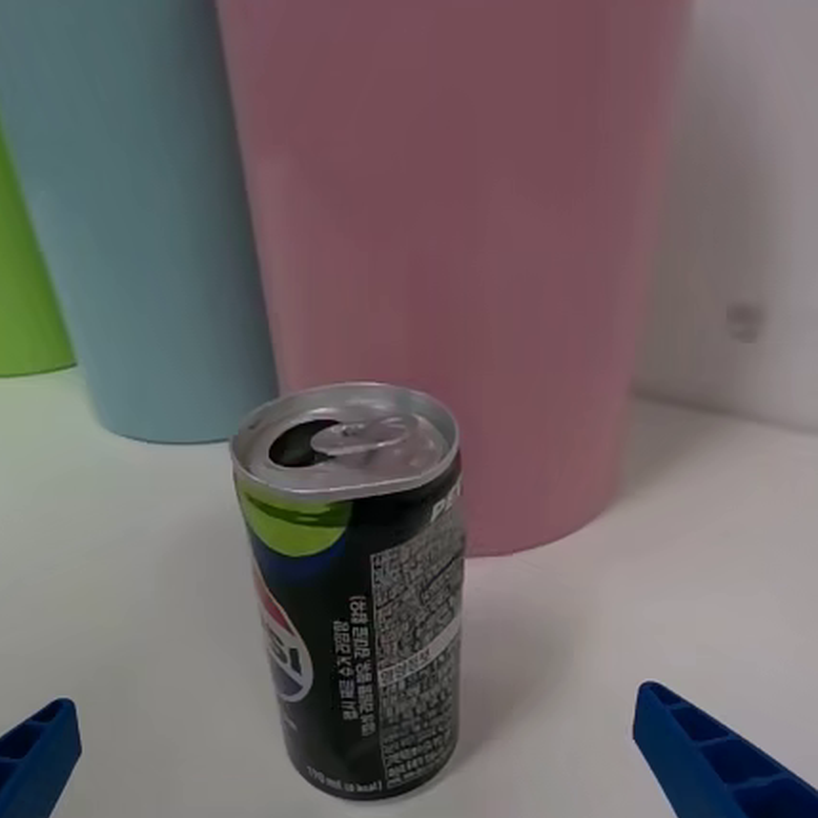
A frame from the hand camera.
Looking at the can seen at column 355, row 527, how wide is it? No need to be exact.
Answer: 2 inches
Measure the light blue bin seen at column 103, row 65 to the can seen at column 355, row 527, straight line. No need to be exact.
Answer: 9 inches
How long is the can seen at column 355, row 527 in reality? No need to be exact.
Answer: 4 inches
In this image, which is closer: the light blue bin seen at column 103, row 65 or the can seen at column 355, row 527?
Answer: the can
